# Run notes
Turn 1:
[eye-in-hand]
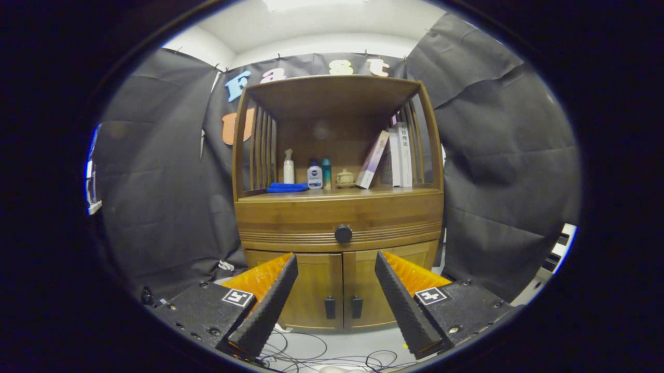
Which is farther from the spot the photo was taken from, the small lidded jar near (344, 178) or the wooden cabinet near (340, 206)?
The small lidded jar is deeper.
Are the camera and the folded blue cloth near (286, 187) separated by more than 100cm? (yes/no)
No
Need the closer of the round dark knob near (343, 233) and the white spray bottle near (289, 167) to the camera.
The round dark knob, by the look of it.
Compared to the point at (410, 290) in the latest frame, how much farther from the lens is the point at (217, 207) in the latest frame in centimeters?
The gap is 94.6cm.
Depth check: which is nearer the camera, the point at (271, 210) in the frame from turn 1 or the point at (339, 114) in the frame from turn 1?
Looks like the point at (271, 210) in the frame from turn 1.
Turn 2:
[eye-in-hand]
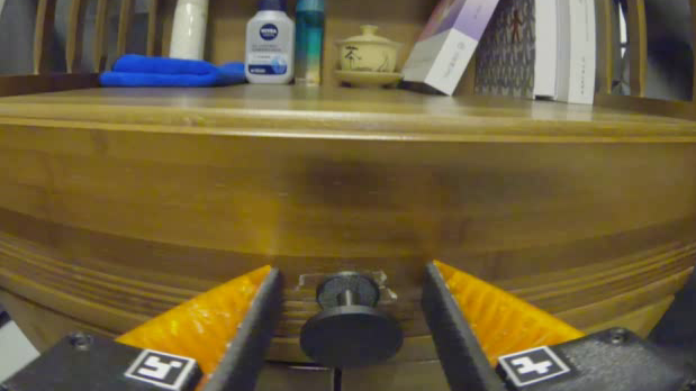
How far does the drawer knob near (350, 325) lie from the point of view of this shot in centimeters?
It's about 12.5cm away.
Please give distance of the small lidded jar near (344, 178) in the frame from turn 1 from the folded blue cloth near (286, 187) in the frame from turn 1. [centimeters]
roughly 23.1cm
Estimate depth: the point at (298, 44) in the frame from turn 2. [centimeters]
Somewhere near 43.4cm.
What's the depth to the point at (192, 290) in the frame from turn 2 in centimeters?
16.0cm from the camera.
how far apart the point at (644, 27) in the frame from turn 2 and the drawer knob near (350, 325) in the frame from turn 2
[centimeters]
Approximately 35.8cm.
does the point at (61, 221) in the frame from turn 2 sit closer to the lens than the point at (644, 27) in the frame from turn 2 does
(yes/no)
Yes
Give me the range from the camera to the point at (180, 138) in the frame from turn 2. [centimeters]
12.7cm or so.
